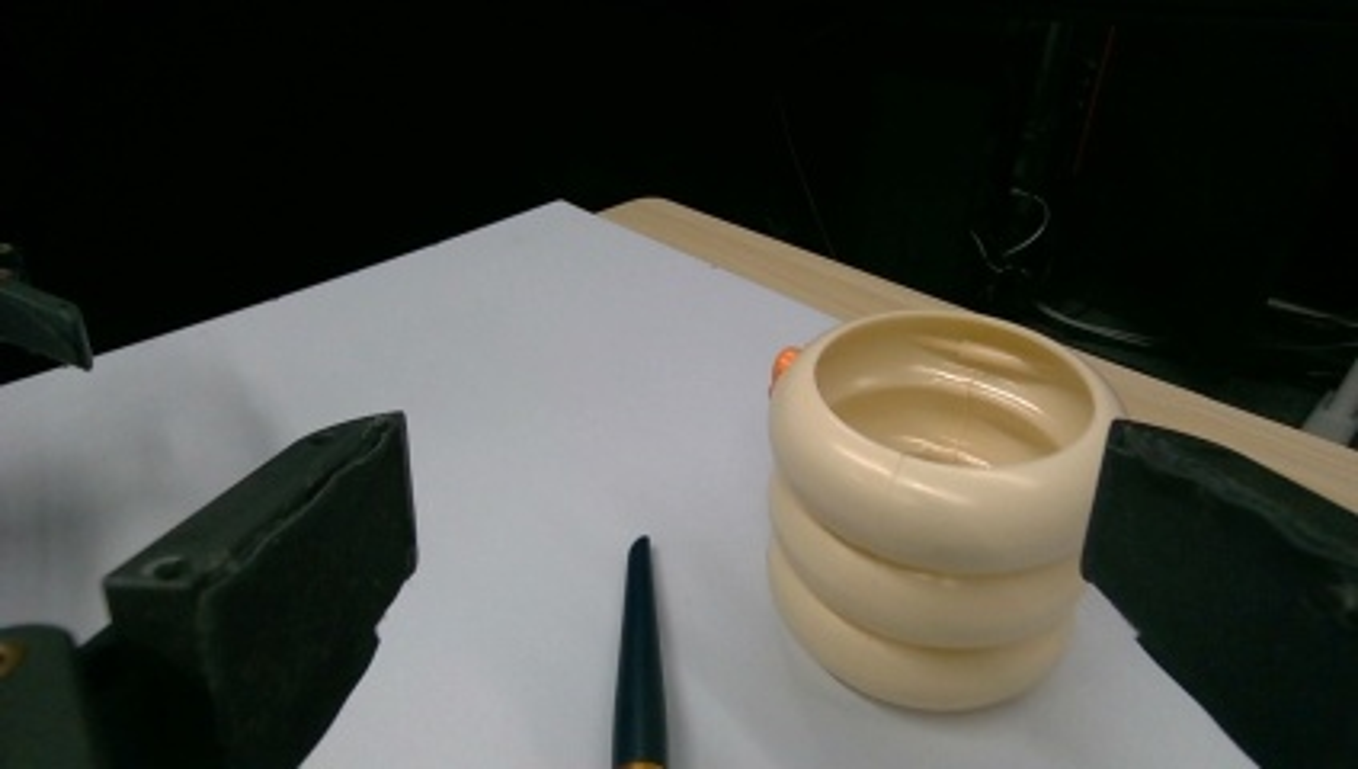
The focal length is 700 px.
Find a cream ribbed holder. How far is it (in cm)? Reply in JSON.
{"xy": [940, 414], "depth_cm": 25.4}
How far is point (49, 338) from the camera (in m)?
0.249
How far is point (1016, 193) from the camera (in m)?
1.416
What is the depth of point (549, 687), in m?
0.236
